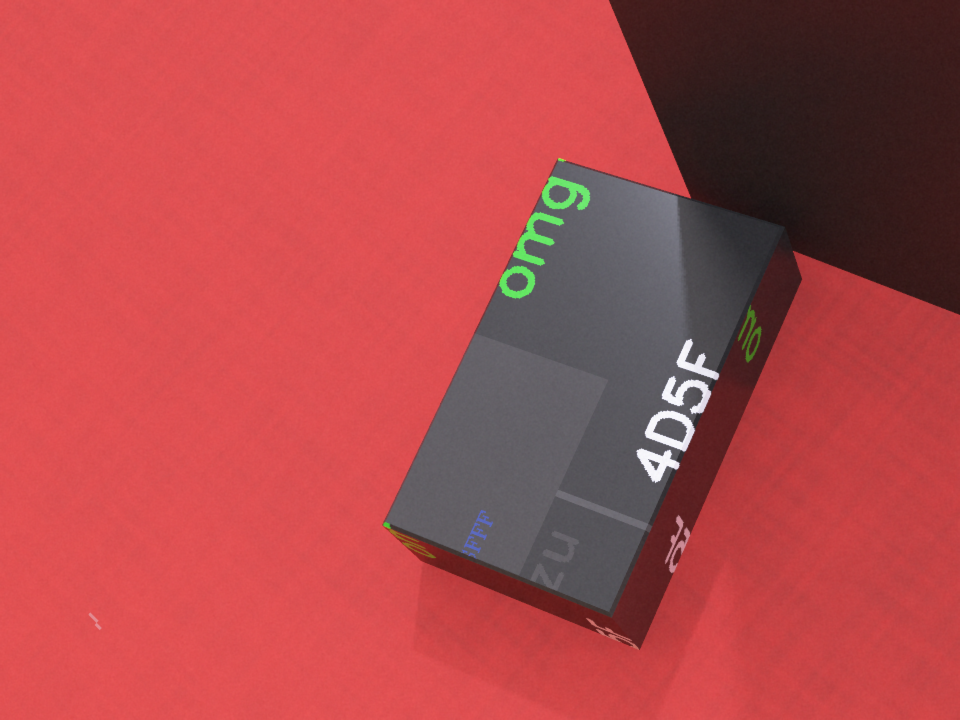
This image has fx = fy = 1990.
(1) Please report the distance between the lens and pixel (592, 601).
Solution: It's roughly 418 mm from the lens.
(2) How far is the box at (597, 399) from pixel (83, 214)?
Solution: Just about 169 mm.
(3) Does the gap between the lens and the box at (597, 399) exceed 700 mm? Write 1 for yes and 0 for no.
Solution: 0
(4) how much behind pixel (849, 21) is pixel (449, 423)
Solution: Looks like 94 mm.
